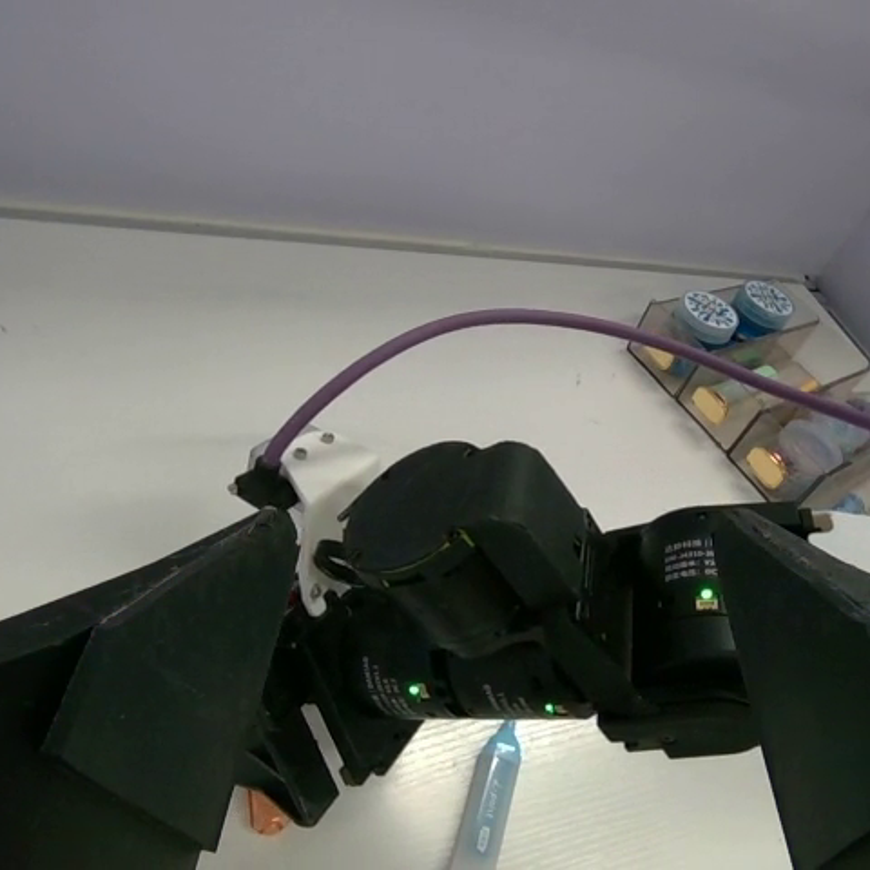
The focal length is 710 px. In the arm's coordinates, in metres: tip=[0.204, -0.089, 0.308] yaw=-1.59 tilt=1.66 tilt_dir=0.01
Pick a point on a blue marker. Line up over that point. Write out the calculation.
Blue marker: at (499, 760)
Where the gripper would land: below the picture
Error right in the picture ≈ 0.083 m
Error up in the picture ≈ 0.063 m
Picture right, in the arm's axes = (cos(yaw), sin(yaw)) = (cos(-1.59), sin(-1.59)) = (-0.019, -1.000)
Picture up, in the arm's axes = (-sin(yaw), cos(yaw)) = (1.000, -0.019)
Move = error right · picture right + error up · picture up = 0.083 · (-0.019, -1.000) + 0.063 · (1.000, -0.019) = (0.061, -0.084) m
Target = tip + move = (0.204, -0.089) + (0.061, -0.084) = (0.265, -0.173) m
Distance to move = √(0.061² + (-0.084)²) = 0.104 m
Lined up already (within 0.02 m)? 0.104 ≥ 0.02, so no
